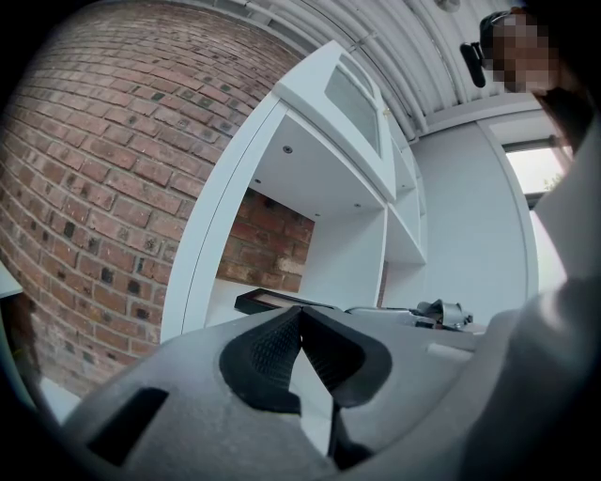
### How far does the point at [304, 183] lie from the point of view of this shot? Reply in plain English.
The estimated depth of the point at [304, 183] from the camera is 26.8 centimeters.

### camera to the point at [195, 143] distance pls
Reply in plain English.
The point at [195, 143] sits 31.0 centimeters from the camera.

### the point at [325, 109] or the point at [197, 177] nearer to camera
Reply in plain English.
Of the point at [325, 109] and the point at [197, 177], the shallower in depth is the point at [325, 109].

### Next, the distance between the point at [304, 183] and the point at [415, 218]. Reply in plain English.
From the point at [304, 183] to the point at [415, 218] it is 58.5 centimeters.

